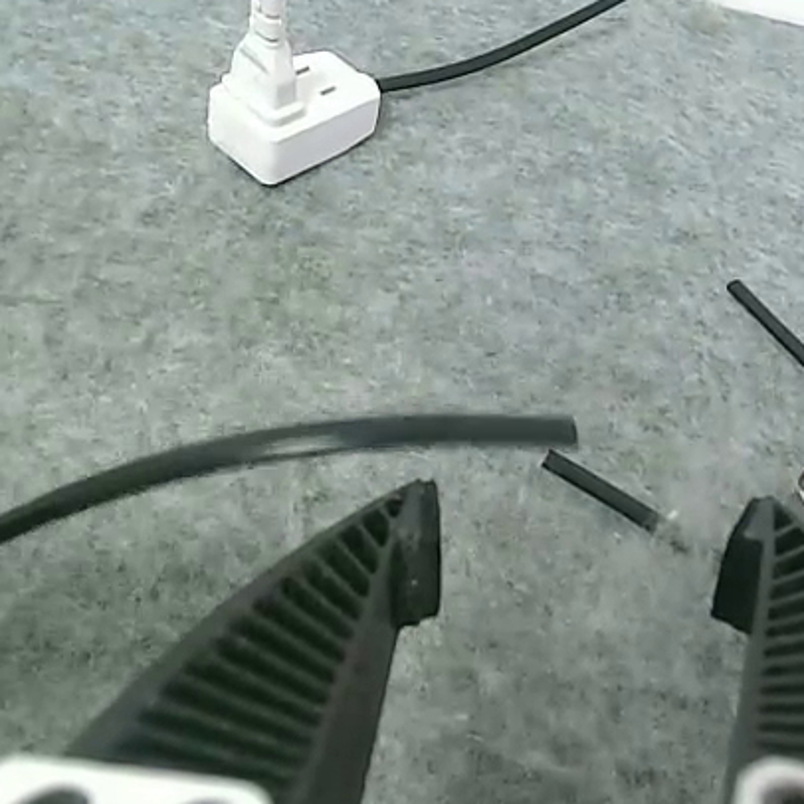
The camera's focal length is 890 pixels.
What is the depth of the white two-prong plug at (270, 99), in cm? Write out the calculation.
Actual size ≈ 4.1 cm
Endpoints: (222, 148), (318, 51)
Apparent size = √((318 - 222)² + (148 - 51)²) = 136 px
Depth = focal length · actual size / apparent size = 890 · 4.1 / 136 = 26.8 cm
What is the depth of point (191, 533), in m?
0.194
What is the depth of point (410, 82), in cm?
29.5
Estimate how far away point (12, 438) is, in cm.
19.9
